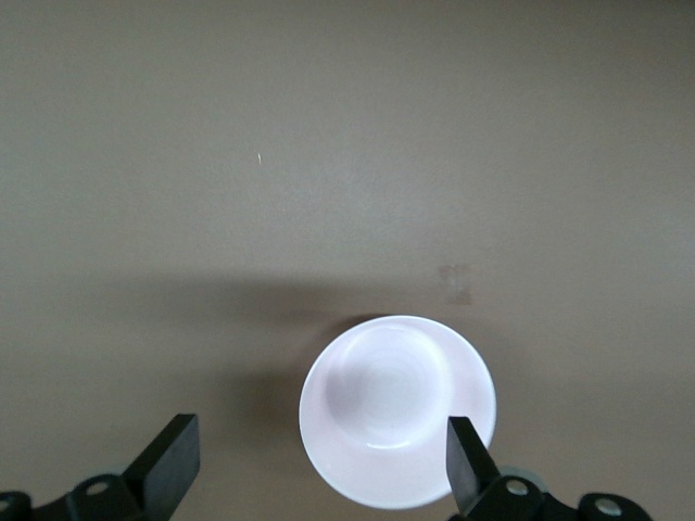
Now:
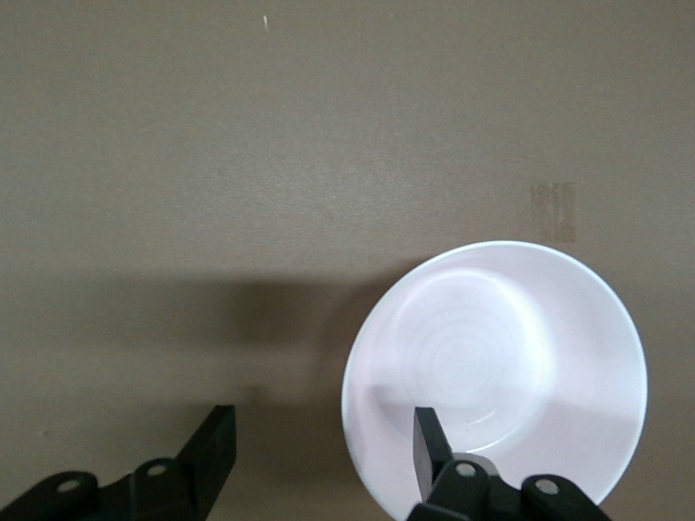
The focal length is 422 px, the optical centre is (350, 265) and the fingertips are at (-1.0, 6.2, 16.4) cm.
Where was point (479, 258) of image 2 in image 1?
[403, 322]
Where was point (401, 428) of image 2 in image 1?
[341, 423]
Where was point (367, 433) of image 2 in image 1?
[317, 424]
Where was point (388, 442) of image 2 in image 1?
[331, 432]
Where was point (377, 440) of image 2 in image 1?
[323, 429]
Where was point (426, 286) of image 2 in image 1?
[367, 332]
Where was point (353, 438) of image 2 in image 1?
[305, 427]
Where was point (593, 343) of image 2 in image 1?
[470, 389]
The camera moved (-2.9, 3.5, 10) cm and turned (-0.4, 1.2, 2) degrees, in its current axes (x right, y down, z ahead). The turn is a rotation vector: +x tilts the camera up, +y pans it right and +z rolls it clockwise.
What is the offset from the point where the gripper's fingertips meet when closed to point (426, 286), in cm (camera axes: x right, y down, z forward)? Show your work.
Match in image 1: (367, 332)
Lens distortion: small
With the camera's turn undone = (367, 332) rotated by (0.4, -1.2, -2) degrees = (360, 328)
Shift in x = 360 - 426 = -66 px
Pixels from centre = 360 - 350 = 10 px
Depth = (focal length · move right - pixels from centre · move ahead) / shift = (422 · (-2.9) - 10 · 10) / (-66) = (-1223.8 - 100) / (-66) = -1323.8 / (-66) = 20.1 cm
Right of the camera = (x - centre x) · depth / focal length = (426 - 350) · 20.1 / 422 = 3.6 cm
Down from the camera = (y - centre y) · depth / focal length = (286 - 265) · 20.1 / 422 = 1.0 cm
Offset = (right, down, depth) - fingertips = (3.6, 1.0, 20.1) - (-1.0, 6.2, 16.4) = (4.6, -5.2, 3.7) cm
Between the fingers? no
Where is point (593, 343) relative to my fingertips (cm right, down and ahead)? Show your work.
Match in image 1: (470, 389)
Lens distortion: small
With the camera's turn undone = (470, 389) rotated by (0.4, -1.2, -2) degrees = (464, 381)
Shift in x = 464 - 593 = -129 px
Pixels from centre = 464 - 350 = 114 px
Depth = (focal length · move right - pixels from centre · move ahead) / shift = (422 · (-2.9) - 114 · 10) / (-129) = (-1223.8 - 1140) / (-129) = -2363.8 / (-129) = 18.3 cm
Right of the camera = (x - centre x) · depth / focal length = (593 - 350) · 18.3 / 422 = 10.5 cm
Down from the camera = (y - centre y) · depth / focal length = (343 - 265) · 18.3 / 422 = 3.4 cm
Offset = (right, down, depth) - fingertips = (10.5, 3.4, 18.3) - (-1.0, 6.2, 16.4) = (11.5, -2.8, 1.9) cm
Between the fingers? no
